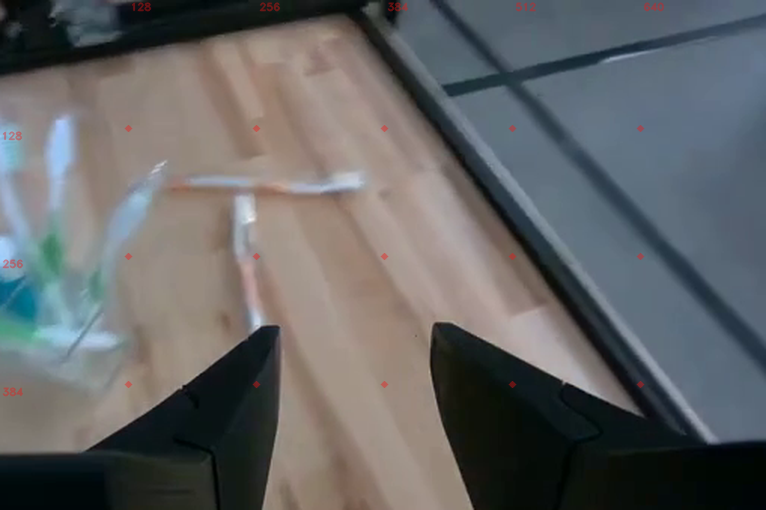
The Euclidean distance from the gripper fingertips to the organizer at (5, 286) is 29.6cm.
